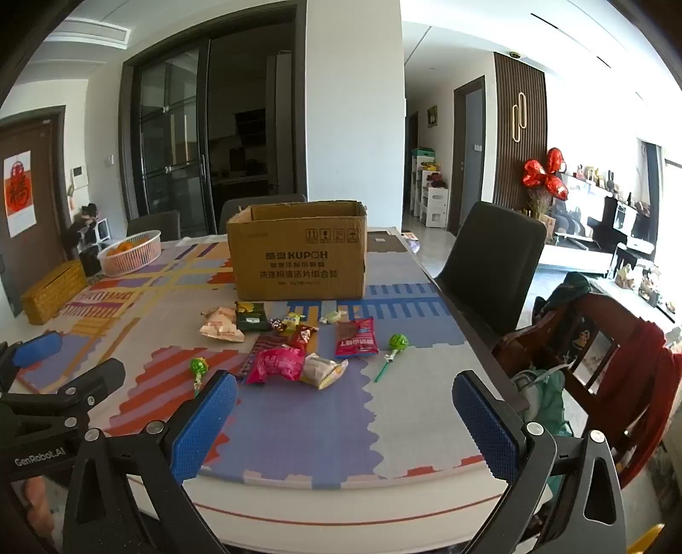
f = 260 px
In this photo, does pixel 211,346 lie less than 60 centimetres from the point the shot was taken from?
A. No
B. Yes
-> B
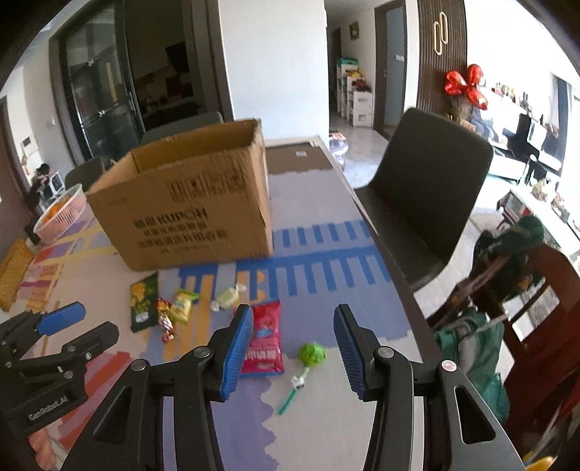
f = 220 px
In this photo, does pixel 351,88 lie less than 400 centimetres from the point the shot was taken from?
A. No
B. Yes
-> B
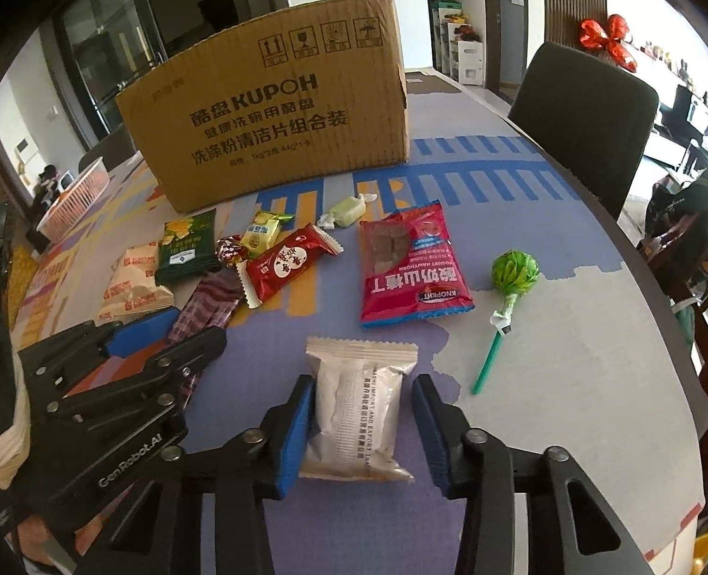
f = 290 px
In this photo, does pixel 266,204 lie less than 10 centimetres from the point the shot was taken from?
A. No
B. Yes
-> A
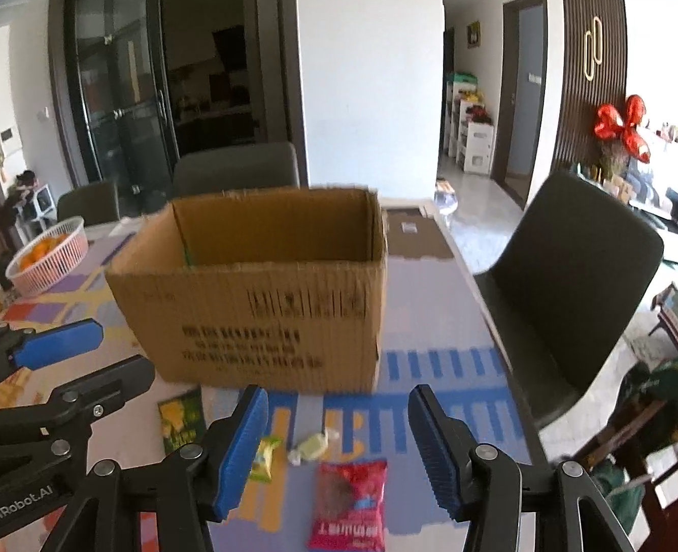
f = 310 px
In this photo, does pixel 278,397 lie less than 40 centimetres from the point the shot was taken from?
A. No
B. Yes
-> B
